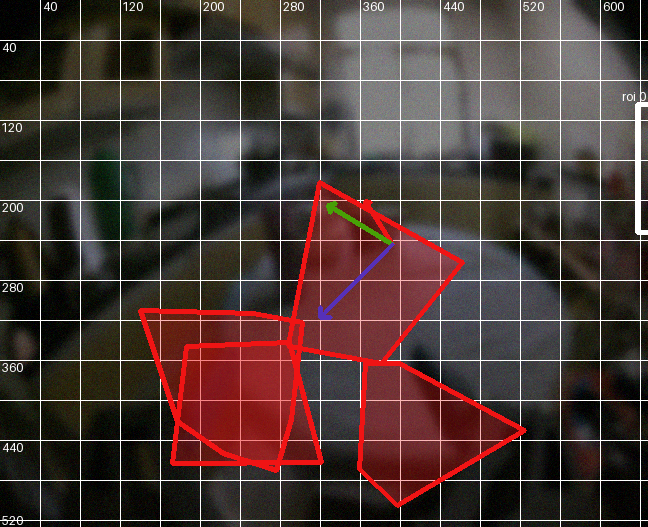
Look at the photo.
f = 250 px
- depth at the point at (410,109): 70.0 inches
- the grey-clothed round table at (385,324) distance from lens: 18.0 inches
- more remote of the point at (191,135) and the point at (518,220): the point at (518,220)
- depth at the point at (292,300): 21.7 inches
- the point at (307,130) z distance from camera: 81.2 inches
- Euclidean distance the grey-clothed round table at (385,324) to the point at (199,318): 19.9 inches
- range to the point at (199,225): 25.6 inches
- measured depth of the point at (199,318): 25.3 inches
